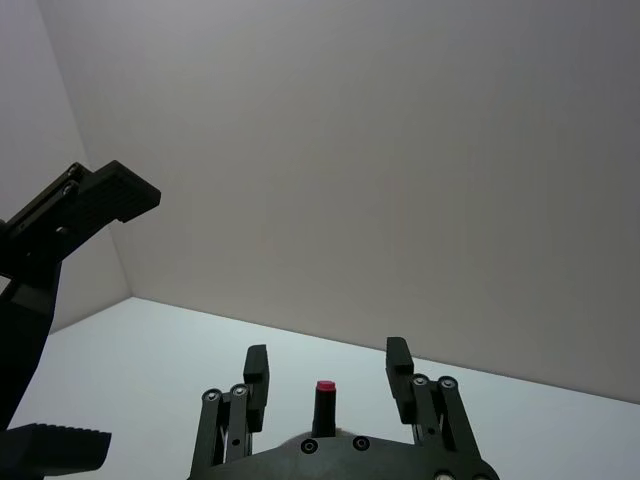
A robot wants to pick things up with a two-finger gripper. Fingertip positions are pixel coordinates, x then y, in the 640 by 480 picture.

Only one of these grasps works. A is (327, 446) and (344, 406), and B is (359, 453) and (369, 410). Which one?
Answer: A

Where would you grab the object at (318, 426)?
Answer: [[306, 418], [352, 429]]

